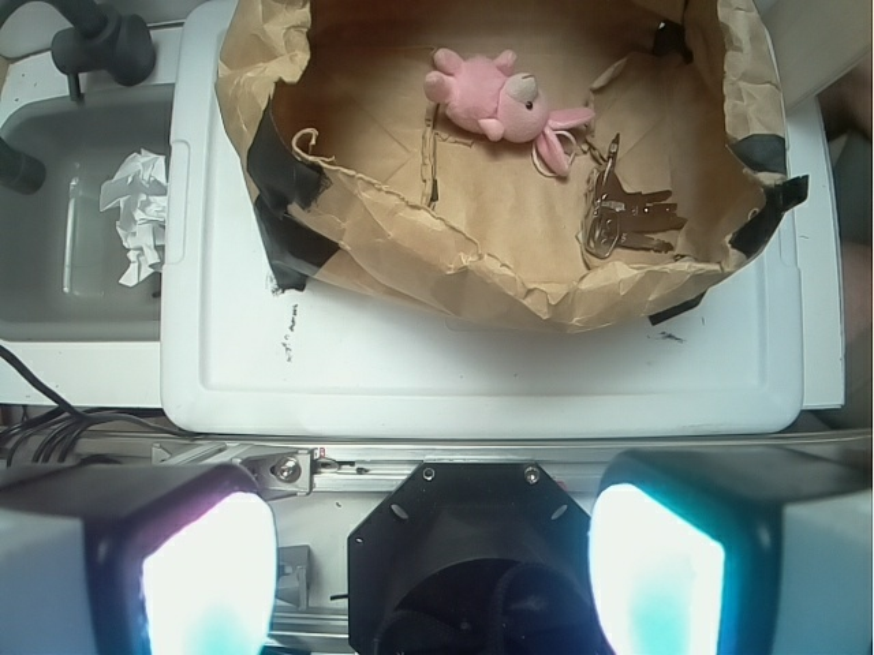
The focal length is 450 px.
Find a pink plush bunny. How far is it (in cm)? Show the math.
Pixel: (493, 101)
Edge pixels: (434, 63), (566, 129)
Apparent span = sqrt((566 - 434)**2 + (129 - 63)**2) = 148 px
True span ~ 8.9 cm
Depth = focal length * true span / apparent span = 450 * 8.9 / 148 = 27.1 cm
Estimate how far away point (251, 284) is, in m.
0.287
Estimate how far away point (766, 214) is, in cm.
17.4
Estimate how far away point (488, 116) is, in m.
0.262
